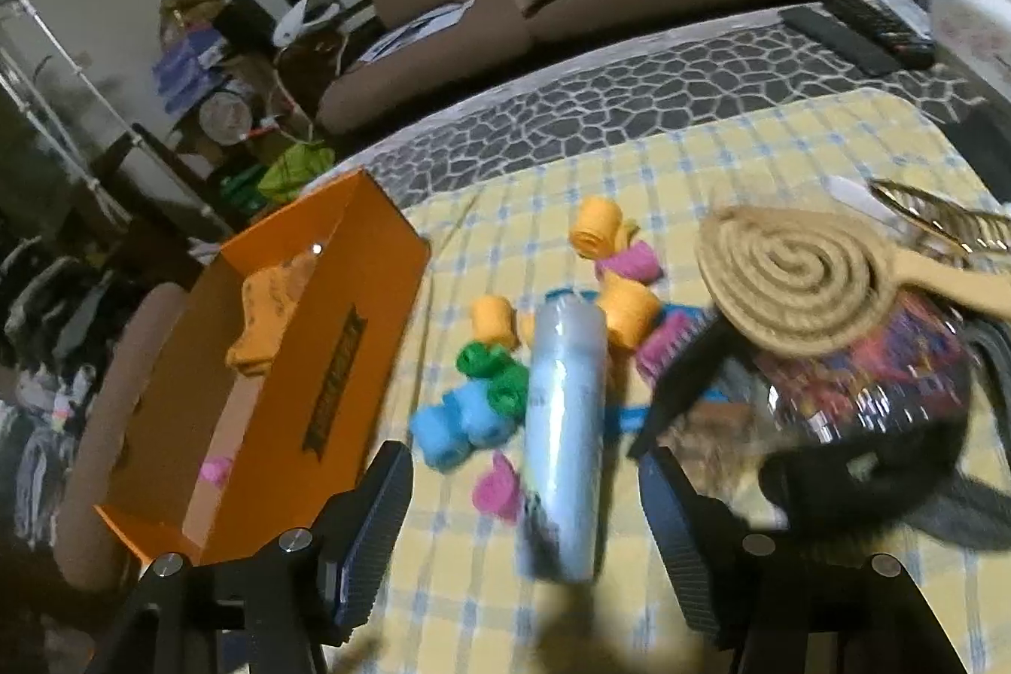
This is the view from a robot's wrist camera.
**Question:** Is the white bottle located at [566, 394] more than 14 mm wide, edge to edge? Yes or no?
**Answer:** Yes

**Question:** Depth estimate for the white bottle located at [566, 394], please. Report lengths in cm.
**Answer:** 19.0 cm

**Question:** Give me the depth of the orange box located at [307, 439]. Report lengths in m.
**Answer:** 0.232 m

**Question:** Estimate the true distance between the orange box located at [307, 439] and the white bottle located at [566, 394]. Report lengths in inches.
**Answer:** 5.8 in

